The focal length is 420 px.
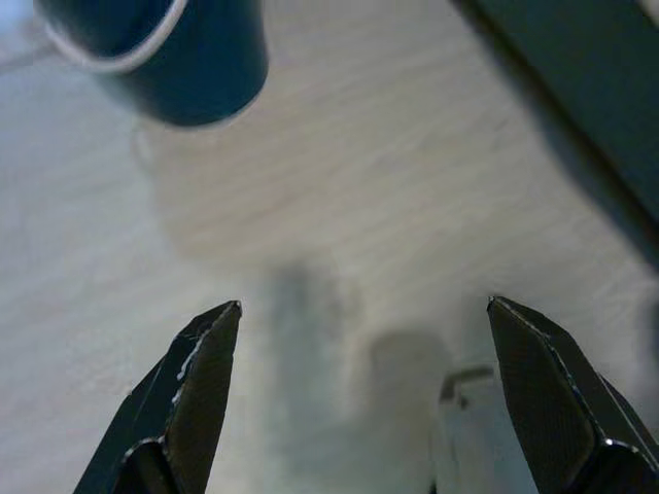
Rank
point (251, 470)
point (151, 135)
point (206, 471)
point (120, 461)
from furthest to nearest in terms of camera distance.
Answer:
point (151, 135), point (251, 470), point (206, 471), point (120, 461)

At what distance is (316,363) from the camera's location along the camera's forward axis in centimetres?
54.3

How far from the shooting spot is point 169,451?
0.068 metres

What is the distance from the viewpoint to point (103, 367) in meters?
0.571

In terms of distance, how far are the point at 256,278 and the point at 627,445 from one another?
0.555m

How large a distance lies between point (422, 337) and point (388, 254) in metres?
0.121

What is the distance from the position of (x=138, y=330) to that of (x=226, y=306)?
54.5 cm

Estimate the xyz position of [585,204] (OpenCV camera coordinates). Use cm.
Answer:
(35.6, -5.9, 57.1)

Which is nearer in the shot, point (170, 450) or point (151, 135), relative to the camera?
point (170, 450)

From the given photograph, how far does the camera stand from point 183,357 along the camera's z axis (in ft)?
0.270

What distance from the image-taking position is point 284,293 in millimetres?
584

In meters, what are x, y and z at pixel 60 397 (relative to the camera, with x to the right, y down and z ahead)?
(-0.366, 0.205, 0.562)

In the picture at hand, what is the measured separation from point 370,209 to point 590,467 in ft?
1.802

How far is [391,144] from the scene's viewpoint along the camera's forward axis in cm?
65.0

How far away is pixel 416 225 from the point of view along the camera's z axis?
591mm

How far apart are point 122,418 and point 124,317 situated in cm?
59.4

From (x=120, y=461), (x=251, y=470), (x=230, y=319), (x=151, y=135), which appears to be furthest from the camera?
(x=151, y=135)

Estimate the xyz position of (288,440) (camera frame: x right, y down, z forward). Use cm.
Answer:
(-5.1, 24.1, 51.3)

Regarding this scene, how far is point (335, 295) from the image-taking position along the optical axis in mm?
572

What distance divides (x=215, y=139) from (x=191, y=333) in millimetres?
659

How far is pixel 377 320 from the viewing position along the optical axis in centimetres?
55.2

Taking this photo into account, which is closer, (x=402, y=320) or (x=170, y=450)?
(x=170, y=450)

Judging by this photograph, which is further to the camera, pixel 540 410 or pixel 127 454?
pixel 540 410
